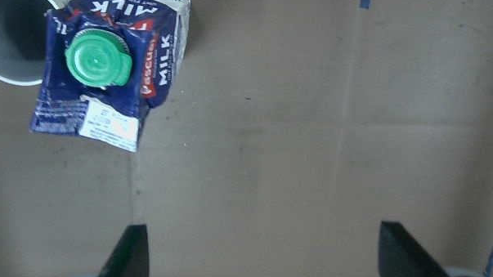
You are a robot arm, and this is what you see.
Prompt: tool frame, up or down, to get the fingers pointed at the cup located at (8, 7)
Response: up

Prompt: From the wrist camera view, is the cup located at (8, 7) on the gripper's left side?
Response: yes

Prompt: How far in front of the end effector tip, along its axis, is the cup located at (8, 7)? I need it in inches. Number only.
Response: 6.8

